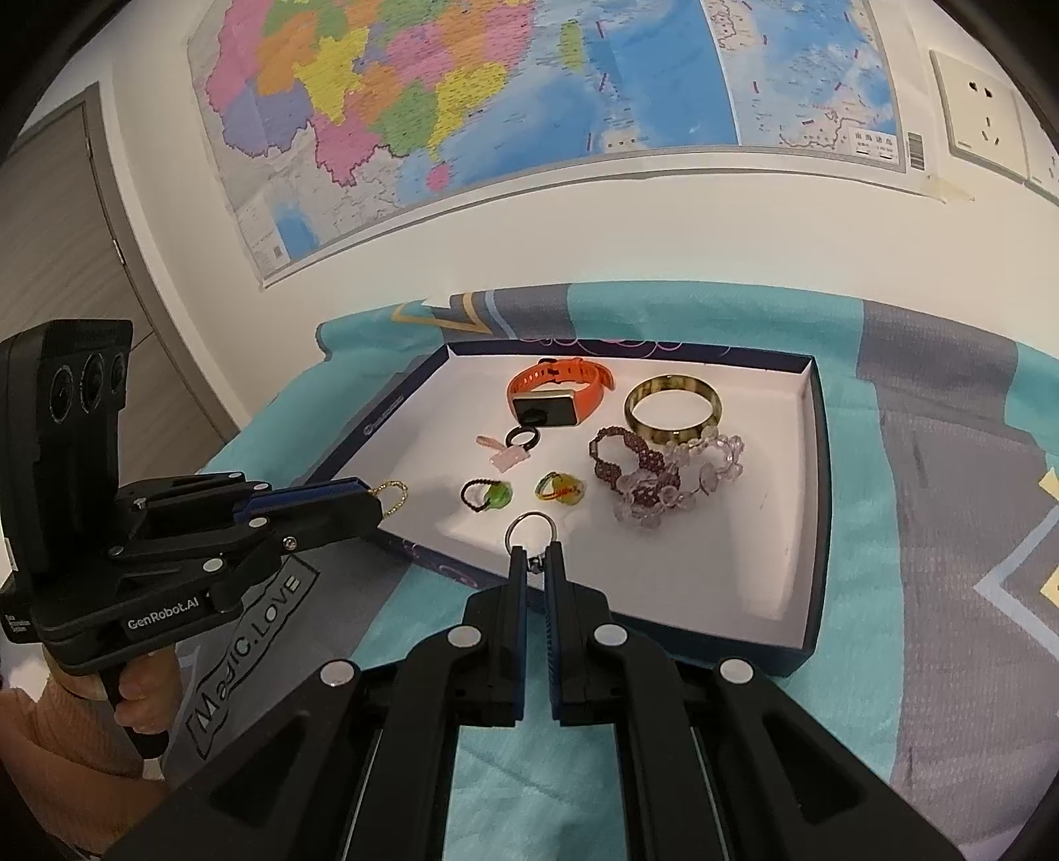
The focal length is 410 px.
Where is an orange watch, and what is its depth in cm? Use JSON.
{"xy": [553, 408], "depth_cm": 25.6}
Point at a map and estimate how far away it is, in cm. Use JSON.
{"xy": [343, 138], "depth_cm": 32.2}
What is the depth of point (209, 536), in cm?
10.2
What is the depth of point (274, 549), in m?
0.12
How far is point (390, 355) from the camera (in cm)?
47.5
